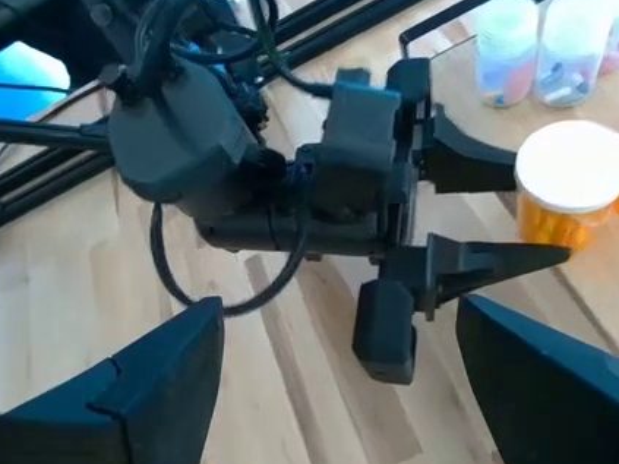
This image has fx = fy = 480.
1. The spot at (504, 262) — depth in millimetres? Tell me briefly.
About 220 mm from the camera.
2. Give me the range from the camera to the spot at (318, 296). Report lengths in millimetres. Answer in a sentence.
It's 446 mm away.
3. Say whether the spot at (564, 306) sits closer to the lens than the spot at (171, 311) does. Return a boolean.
True
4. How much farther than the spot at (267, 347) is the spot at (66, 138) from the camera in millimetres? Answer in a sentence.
The spot at (66, 138) sits 115 mm further back.
